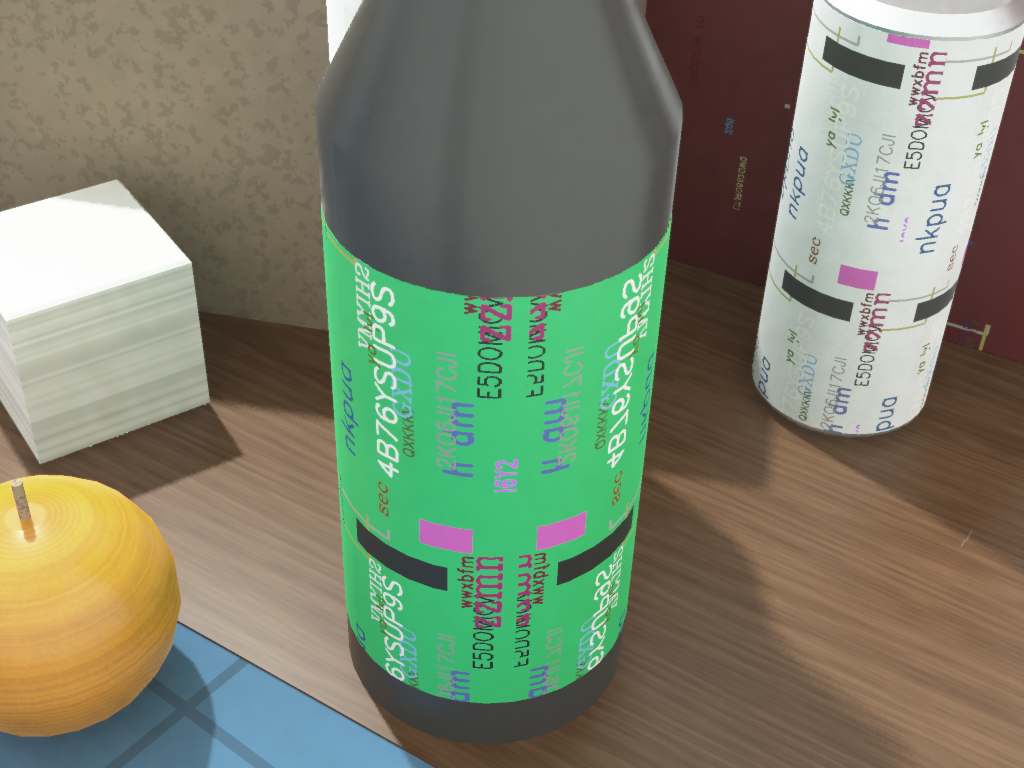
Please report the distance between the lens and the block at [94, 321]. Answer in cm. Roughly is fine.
39 cm.
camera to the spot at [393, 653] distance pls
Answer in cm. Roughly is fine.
33 cm.
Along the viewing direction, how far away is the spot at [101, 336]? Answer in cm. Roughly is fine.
40 cm.
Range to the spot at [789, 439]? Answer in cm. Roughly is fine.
43 cm.
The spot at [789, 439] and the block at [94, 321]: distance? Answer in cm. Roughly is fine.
20 cm.
